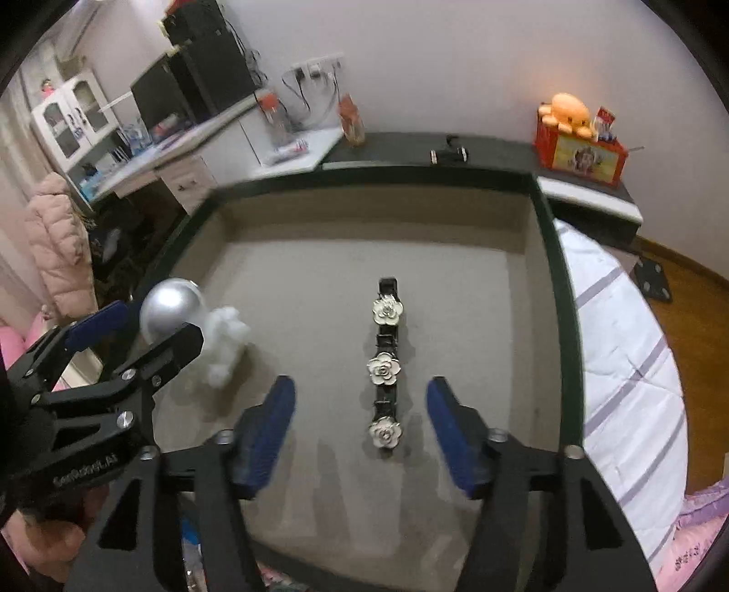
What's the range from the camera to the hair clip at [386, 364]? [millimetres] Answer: ~131 millimetres
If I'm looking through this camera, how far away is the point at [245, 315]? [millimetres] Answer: ~203 millimetres
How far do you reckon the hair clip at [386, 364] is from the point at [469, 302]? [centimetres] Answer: ~7.4 centimetres
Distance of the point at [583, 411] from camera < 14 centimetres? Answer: yes
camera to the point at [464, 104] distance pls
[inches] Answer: ~31.5 inches
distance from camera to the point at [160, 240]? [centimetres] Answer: ~168.9 centimetres
